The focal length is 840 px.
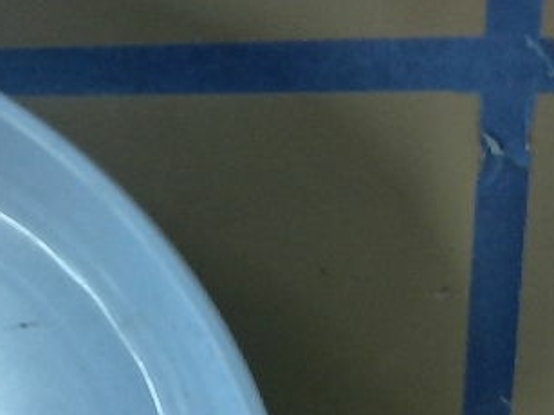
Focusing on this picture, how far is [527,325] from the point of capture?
0.173m

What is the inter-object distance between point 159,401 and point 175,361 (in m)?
0.010

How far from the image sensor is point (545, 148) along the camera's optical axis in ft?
0.539

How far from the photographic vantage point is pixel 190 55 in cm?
17.1

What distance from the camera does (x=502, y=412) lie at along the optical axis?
0.178 metres

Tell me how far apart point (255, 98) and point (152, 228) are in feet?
0.115

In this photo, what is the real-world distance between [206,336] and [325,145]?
4.6cm

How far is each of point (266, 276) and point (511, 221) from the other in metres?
0.051

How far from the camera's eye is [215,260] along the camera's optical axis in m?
0.180

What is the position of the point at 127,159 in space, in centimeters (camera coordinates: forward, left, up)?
(17.8, 3.2, 1.0)

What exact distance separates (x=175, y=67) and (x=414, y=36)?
0.155 feet

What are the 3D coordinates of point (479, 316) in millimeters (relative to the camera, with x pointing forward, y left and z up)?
(174, -41, -23)

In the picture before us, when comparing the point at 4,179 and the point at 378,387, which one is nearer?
the point at 4,179

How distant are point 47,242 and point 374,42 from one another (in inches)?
2.90

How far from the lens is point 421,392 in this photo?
0.589 feet

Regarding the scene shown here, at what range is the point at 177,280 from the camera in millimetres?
154

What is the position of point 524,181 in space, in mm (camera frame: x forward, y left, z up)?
(166, -48, 5)

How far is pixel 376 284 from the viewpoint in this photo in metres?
0.176

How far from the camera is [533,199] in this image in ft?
0.547

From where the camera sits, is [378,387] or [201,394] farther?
[378,387]
